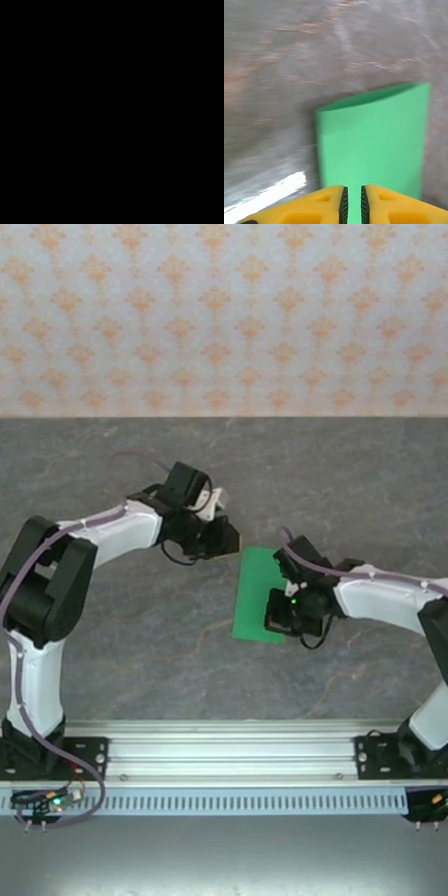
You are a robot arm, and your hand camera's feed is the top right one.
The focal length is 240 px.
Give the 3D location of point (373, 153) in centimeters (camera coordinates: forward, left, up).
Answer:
(15.5, -2.4, -2.7)

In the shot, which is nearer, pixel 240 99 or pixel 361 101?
pixel 240 99

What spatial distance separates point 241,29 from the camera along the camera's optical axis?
3.94 inches

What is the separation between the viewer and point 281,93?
11.4 cm

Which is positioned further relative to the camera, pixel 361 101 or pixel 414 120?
pixel 414 120

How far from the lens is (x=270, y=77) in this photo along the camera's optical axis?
4.34 inches

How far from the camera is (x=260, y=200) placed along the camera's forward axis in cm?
11.7

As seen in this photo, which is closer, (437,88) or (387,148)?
(387,148)

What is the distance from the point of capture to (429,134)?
191 mm

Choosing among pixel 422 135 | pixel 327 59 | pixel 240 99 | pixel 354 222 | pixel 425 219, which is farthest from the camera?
pixel 422 135

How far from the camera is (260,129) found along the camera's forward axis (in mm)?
112

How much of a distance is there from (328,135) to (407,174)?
84mm

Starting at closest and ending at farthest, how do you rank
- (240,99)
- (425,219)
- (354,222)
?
1. (425,219)
2. (240,99)
3. (354,222)

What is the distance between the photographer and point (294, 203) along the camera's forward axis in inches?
2.95

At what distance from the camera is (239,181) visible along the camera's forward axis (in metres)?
0.110

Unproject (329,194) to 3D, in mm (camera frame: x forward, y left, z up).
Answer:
(81, 2, -27)

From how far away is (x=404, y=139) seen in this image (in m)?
0.172

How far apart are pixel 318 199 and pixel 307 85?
2.36 inches

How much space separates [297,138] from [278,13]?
0.059m

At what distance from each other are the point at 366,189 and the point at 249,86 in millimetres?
64

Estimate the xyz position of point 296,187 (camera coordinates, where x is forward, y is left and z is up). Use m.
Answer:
(0.128, 0.020, -0.039)

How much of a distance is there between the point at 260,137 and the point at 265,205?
34 mm

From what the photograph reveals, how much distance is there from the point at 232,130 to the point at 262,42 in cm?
3.9
